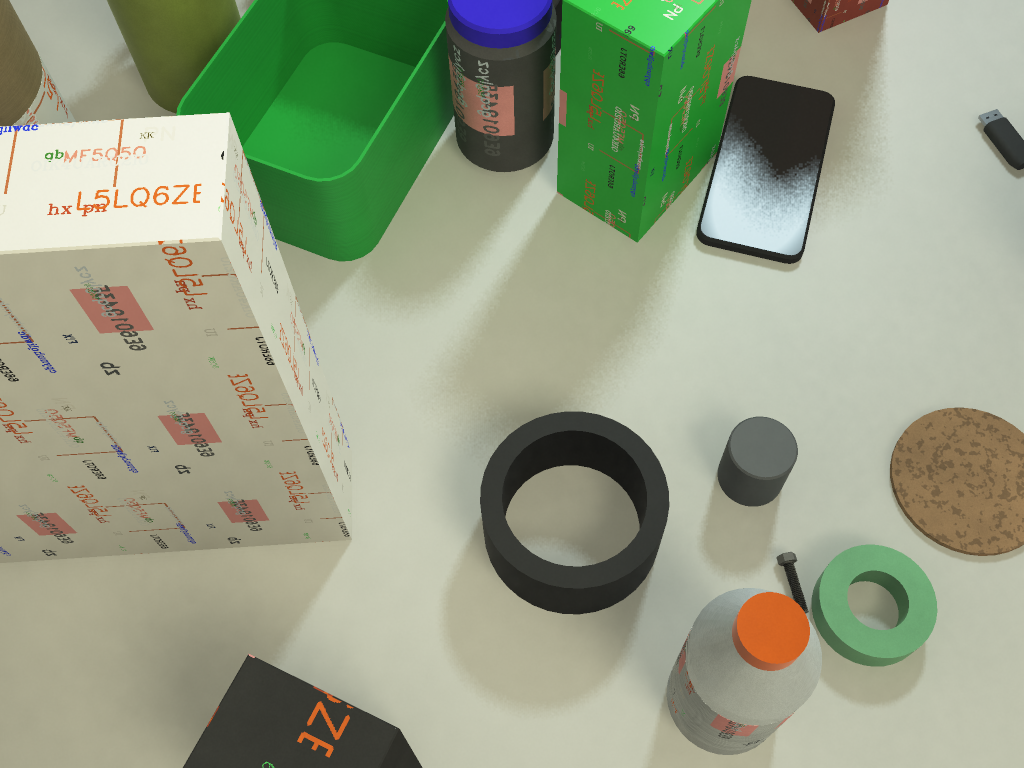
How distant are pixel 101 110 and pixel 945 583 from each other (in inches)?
24.41

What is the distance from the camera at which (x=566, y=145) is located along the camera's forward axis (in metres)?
0.686

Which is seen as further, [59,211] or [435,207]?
[435,207]

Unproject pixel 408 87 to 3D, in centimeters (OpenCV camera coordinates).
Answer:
(-6.2, -17.8, 67.3)

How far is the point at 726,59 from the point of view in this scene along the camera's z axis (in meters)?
0.651

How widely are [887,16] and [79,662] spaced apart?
67.7 centimetres

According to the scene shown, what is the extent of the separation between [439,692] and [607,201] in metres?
0.314

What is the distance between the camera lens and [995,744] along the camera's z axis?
57.3 centimetres

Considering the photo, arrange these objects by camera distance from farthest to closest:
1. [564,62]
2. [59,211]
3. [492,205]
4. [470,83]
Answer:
1. [492,205]
2. [470,83]
3. [564,62]
4. [59,211]

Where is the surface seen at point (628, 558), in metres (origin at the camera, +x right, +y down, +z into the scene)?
(0.059, 0.089, 0.571)

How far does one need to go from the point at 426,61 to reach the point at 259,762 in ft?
1.379

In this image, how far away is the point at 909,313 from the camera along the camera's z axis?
0.689 m

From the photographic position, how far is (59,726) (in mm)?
585

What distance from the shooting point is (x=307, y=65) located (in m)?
0.785

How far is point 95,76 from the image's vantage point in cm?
78.8

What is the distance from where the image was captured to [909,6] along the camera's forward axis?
2.639 ft

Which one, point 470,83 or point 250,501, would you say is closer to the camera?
point 250,501

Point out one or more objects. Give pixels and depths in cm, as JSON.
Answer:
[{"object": "bolt", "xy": [792, 578], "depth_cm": 60.8}]
